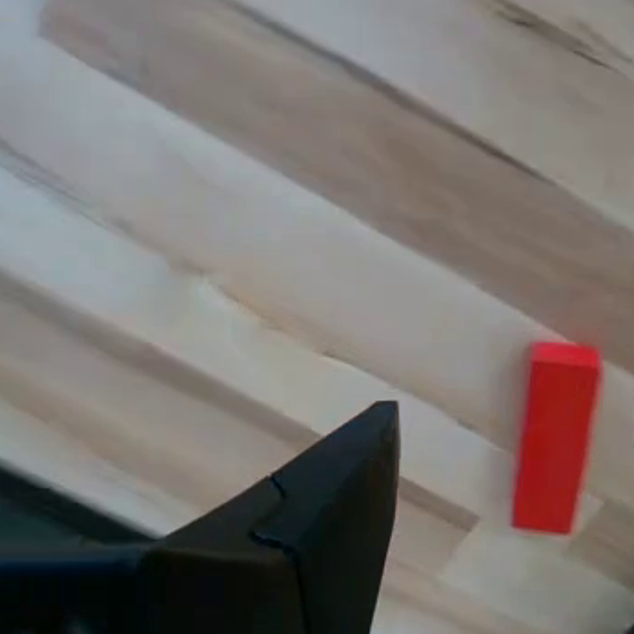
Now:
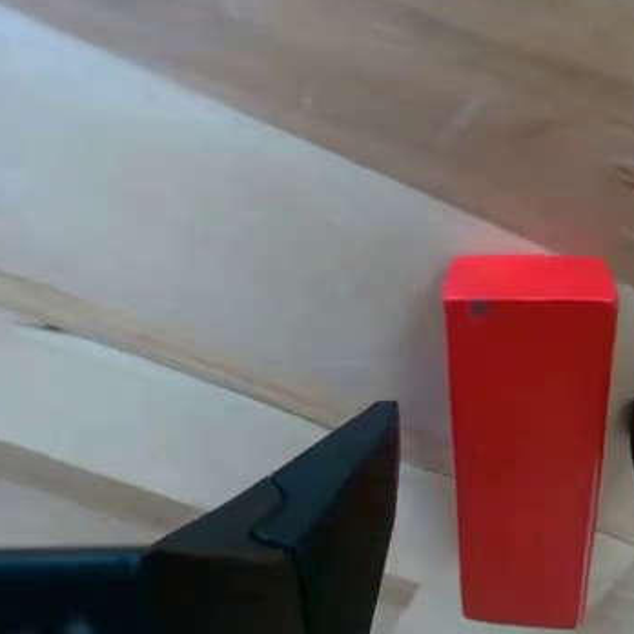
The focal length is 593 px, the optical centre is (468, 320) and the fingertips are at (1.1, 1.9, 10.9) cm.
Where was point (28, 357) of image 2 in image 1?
[310, 367]
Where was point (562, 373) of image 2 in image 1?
[577, 397]
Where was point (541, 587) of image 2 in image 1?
[552, 513]
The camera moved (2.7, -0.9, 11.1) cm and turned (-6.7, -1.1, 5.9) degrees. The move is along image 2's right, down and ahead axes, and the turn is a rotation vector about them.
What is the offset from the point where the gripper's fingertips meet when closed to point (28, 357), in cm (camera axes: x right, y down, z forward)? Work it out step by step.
Match in image 1: (310, 367)
Lens distortion: small
With the camera's turn undone = (310, 367) rotated by (6.7, 1.1, -5.9) degrees = (325, 313)
Disparity in x = 325 - 28 = 297 px
Pixels from centre = 325 - 468 = -143 px
Depth = (focal length × move right - pixels from centre × move ahead) / disparity = (593 × 2.7 - (-143) × 11.1) / 297 = (1601.1 - (-1587.3)) / 297 = 3188.4 / 297 = 10.7 cm
Right of the camera ≈ -8.1 cm
Down from the camera ≈ 0.7 cm
Offset = (right, down, depth) - fingertips = (-8.1, 0.7, 10.7) - (1.1, 1.9, 10.9) = (-9.2, -1.2, -0.2) cm
Between the fingers? no
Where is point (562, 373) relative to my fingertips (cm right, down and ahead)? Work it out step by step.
Match in image 1: (577, 397)
Lens distortion: small
With the camera's turn undone = (577, 397) rotated by (6.7, 1.1, -5.9) degrees = (592, 315)
Disparity in y = 315 - 373 = -58 px
Pixels from centre = 315 - 320 = -5 px
Depth = (focal length × move down - pixels from centre × move ahead) / disparity = (593 × (-0.9) - (-5) × 11.1) / (-58) = (-533.7 - (-55.5)) / (-58) = -478.2 / (-58) = 8.2 cm
Right of the camera = (x - centre x) × depth / focal length = (562 - 468) × 8.2 / 593 = 1.3 cm
Down from the camera = (y - centre y) × depth / focal length = (373 - 320) × 8.2 / 593 = 0.7 cm
Offset = (right, down, depth) - fingertips = (1.3, 0.7, 8.2) - (1.1, 1.9, 10.9) = (0.2, -1.2, -2.7) cm
Between the fingers? no
